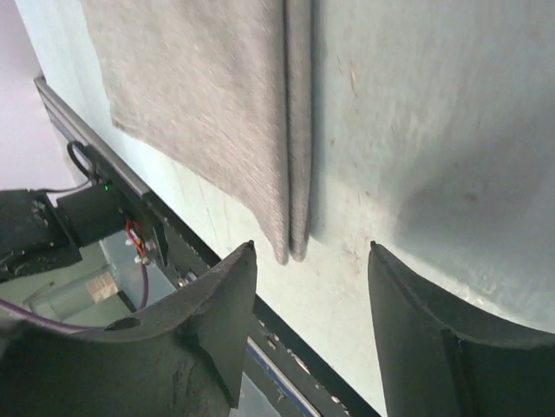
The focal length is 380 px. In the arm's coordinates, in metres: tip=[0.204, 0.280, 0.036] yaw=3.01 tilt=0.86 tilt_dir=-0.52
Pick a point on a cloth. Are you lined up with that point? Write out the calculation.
Cloth: pixel (203, 60)
Spot straight below the gripper: (358, 222)
Error right in the picture: about -0.111 m
Error up in the picture: about 0.051 m
Picture right, in the arm's axes = (cos(yaw), sin(yaw)) = (cos(3.01), sin(3.01)) = (-0.991, 0.131)
Picture up, in the arm's axes = (-sin(yaw), cos(yaw)) = (-0.131, -0.991)
Move = error right * picture right + error up * picture up = -0.111 * (-0.991, 0.131) + 0.051 * (-0.131, -0.991) = (0.103, -0.065) m
Goal = tip + move = (0.204, 0.280) + (0.103, -0.065) = (0.307, 0.215) m
Length of the move = sqrt(0.103^2 + (-0.065)^2) = 0.122 m
Lined up (within 0.02 m)? 0.122 >= 0.02, so no
